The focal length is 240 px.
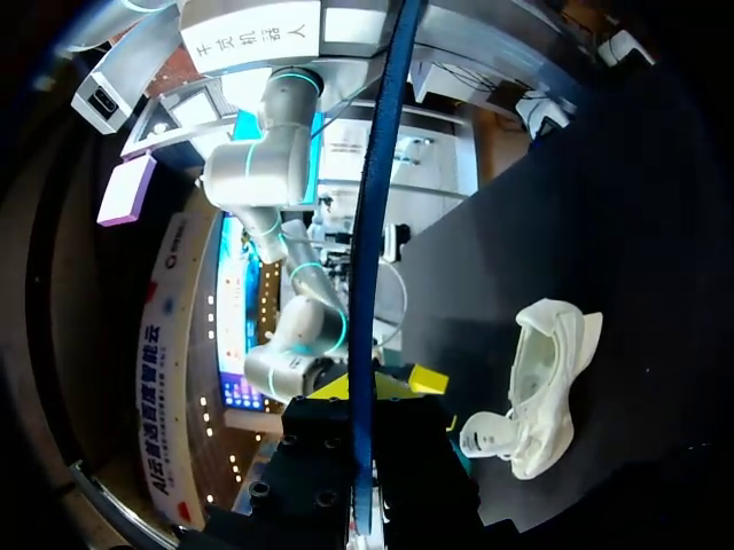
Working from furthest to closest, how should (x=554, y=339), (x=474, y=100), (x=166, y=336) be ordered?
(x=166, y=336)
(x=474, y=100)
(x=554, y=339)

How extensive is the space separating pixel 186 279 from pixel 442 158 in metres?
5.68

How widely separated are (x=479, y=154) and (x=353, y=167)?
2.68 meters

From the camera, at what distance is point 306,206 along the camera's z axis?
1.51m

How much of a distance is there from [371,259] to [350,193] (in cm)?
409.3

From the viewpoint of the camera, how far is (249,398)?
6.16 meters

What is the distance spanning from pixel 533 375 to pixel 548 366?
27 millimetres

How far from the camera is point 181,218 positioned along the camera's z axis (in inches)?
185.34

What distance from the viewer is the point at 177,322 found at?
4392 mm

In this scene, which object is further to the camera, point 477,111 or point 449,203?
point 449,203

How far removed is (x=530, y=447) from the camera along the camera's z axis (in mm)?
202

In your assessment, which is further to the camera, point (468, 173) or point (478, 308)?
point (468, 173)

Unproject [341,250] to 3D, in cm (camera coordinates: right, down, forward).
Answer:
(-33.4, -42.1, 334.8)

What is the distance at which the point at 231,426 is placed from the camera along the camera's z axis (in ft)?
19.14

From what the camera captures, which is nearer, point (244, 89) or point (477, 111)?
point (244, 89)

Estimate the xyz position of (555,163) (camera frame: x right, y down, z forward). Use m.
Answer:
(0.295, -0.182, 0.256)

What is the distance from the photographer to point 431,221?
237.9 cm

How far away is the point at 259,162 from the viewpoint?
1.059 feet

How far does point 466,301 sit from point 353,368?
55.1cm

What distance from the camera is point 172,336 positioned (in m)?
4.31

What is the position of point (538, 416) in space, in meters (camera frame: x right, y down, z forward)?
(0.202, 0.159, 0.196)

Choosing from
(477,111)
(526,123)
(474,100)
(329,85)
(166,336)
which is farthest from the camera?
(166,336)

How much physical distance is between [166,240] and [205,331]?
2745mm
